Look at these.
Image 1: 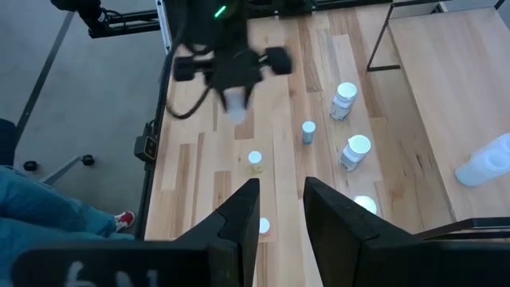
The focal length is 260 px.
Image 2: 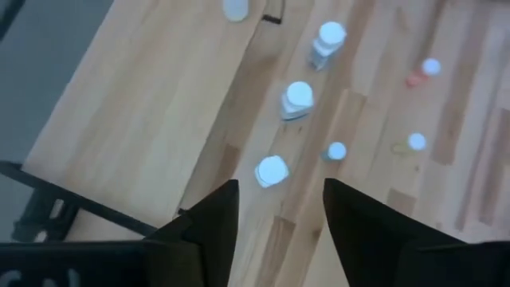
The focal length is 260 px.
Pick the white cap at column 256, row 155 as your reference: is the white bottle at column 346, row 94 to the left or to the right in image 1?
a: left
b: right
b
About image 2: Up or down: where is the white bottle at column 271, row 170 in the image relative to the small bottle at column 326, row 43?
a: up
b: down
b
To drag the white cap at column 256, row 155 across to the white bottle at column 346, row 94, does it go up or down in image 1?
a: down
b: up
b
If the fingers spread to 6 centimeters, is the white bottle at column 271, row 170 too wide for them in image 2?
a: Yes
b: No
b
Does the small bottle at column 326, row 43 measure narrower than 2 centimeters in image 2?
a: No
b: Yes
a
